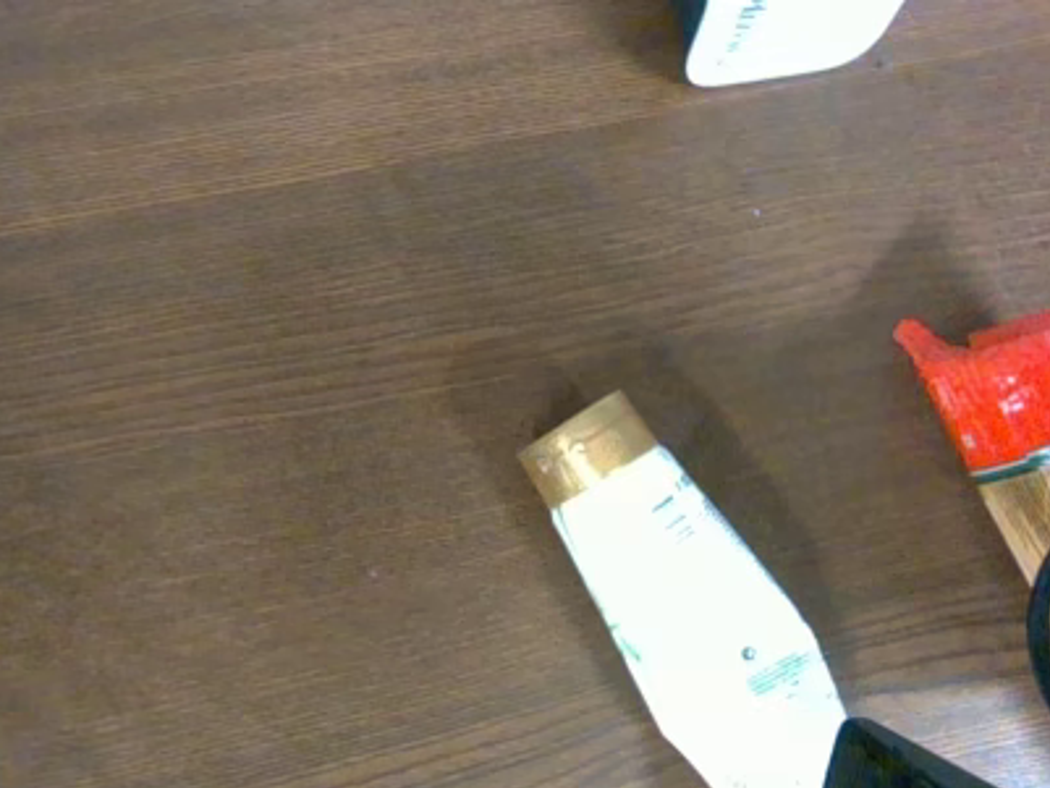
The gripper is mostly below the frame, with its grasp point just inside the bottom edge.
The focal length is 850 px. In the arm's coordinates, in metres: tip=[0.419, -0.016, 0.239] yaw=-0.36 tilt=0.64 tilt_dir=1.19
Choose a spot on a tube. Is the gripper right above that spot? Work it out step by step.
Tube: at (710, 632)
Going straight down, the gripper lands at: (403, 674)
Gap right in the picture: about 0.111 m
Gap up in the picture: about 0.017 m
Picture right, in the arm's axes = (cos(yaw), sin(yaw)) = (cos(-0.36), sin(-0.36)) = (0.936, -0.352)
Picture up, in the arm's axes = (-sin(yaw), cos(yaw)) = (0.352, 0.936)
Move = gap right * picture right + gap up * picture up = 0.111 * (0.936, -0.352) + 0.017 * (0.352, 0.936) = (0.110, -0.023) m
Target = tip + move = (0.419, -0.016) + (0.110, -0.023) = (0.529, -0.039) m
Length of the move = sqrt(0.110^2 + (-0.023)^2) = 0.112 m
Lined up (within 0.02 m)? 0.112 >= 0.02, so no
